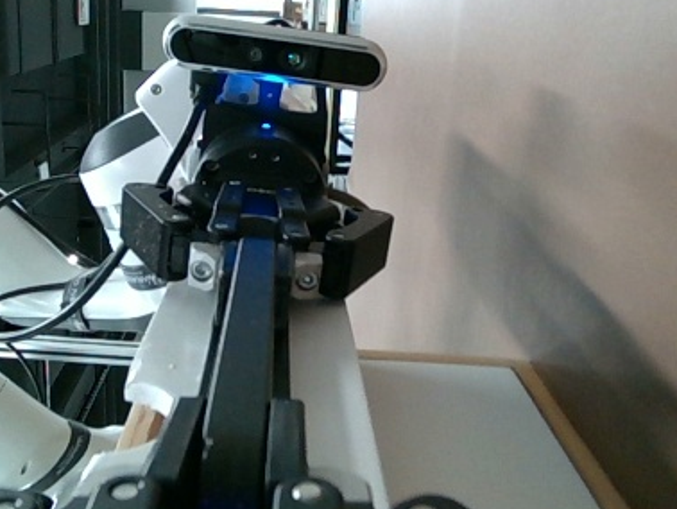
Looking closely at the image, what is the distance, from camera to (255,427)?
0.149 m

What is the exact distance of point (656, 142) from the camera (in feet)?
0.901

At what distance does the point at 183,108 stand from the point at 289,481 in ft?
0.966

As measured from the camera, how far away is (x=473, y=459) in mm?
308

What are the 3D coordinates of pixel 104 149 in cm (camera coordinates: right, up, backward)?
(-16.0, 7.2, -46.0)

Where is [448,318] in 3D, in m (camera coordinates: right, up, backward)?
(0.090, -0.051, -0.589)

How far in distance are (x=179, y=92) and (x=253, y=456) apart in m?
0.282

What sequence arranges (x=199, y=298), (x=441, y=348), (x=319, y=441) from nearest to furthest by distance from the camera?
1. (x=319, y=441)
2. (x=199, y=298)
3. (x=441, y=348)

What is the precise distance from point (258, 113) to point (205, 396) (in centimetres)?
17.6

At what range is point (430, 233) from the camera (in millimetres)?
665

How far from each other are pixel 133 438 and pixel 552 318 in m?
0.218

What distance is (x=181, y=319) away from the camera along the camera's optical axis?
0.845 ft

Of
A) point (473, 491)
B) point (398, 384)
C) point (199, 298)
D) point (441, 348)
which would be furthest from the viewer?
point (441, 348)

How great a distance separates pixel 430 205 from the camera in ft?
2.191

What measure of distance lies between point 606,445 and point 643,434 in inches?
1.27

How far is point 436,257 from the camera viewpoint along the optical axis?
2.092 ft

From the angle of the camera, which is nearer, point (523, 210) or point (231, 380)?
point (231, 380)

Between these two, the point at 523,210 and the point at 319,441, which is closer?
the point at 319,441

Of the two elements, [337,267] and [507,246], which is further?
[507,246]

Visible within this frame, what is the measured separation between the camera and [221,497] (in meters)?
0.134

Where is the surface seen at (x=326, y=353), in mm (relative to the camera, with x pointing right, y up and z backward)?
(-4, -32, -233)

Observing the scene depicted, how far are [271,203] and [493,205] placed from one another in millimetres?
230

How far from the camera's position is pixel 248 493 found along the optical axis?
134 mm
